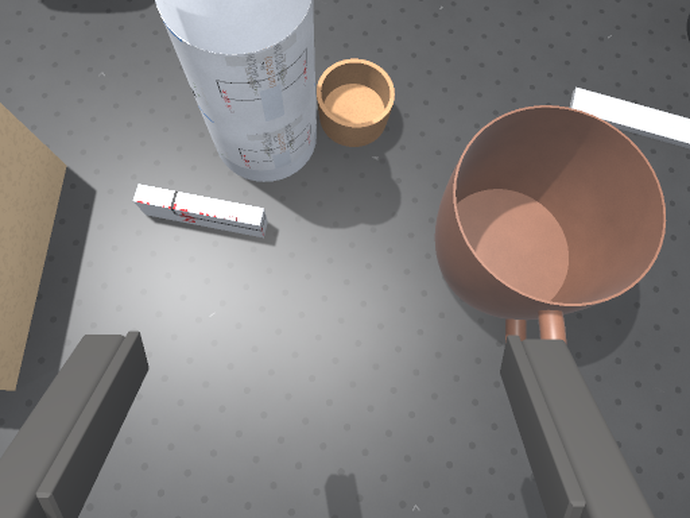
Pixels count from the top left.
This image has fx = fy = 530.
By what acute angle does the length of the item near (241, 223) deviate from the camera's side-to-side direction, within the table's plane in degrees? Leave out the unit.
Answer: 11
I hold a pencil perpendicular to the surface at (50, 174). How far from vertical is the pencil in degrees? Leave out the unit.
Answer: 90
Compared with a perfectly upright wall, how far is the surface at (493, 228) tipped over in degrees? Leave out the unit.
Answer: 90
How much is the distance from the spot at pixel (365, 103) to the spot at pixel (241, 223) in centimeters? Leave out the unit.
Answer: 10.3
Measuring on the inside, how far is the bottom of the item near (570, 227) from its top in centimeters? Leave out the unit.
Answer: 7.2
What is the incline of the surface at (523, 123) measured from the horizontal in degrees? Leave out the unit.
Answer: 89
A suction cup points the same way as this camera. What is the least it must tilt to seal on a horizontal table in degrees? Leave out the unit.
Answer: 16
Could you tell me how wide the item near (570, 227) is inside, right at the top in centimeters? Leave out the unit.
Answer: 8.7
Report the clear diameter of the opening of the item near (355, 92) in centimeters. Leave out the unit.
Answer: 3.7
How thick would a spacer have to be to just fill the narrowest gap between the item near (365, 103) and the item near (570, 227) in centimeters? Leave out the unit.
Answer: 5.2
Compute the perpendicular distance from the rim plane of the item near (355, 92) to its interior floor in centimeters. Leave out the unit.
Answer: 1.9
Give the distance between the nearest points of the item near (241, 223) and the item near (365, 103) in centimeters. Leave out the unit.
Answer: 6.0
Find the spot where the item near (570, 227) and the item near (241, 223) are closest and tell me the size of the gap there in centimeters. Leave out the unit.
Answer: 8.7
